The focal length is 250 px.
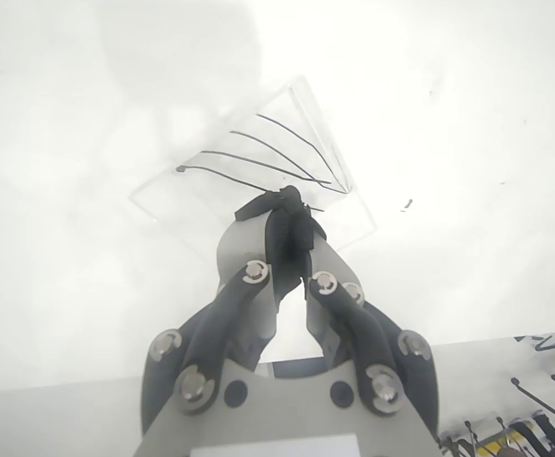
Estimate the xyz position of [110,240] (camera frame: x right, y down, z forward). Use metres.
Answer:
(-0.114, 0.007, 0.179)

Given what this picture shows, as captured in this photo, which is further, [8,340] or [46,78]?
[8,340]

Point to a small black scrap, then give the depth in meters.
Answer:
(410,200), 0.184 meters

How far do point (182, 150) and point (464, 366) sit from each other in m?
2.55

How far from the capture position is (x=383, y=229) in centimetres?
19.8

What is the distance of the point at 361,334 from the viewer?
0.238 feet

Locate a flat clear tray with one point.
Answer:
(306, 104)

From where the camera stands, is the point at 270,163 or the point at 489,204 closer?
the point at 270,163

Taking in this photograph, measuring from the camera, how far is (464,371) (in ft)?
6.27

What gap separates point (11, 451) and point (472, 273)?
115.16 inches

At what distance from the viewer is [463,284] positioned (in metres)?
0.25

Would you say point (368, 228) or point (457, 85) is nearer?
point (457, 85)

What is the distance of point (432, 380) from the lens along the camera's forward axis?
6.6 centimetres

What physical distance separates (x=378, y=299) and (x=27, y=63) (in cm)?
29.7

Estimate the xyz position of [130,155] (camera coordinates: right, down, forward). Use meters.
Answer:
(-0.084, -0.042, 0.147)

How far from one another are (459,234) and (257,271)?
0.676 feet

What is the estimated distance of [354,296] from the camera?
8.7cm

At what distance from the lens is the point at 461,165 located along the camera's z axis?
0.557 ft

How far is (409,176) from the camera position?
17.1 cm
